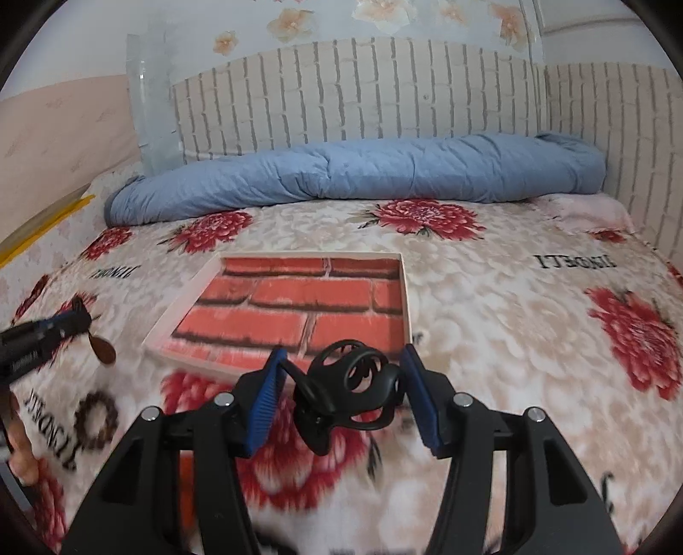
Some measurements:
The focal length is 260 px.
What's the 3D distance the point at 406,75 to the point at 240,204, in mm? 853 millimeters
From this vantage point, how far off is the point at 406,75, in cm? 82.6 centimeters
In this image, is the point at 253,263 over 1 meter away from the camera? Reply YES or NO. NO
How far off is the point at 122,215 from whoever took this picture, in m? 0.786 meters
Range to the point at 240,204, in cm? 75.0 centimeters
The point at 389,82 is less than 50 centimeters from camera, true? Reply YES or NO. NO
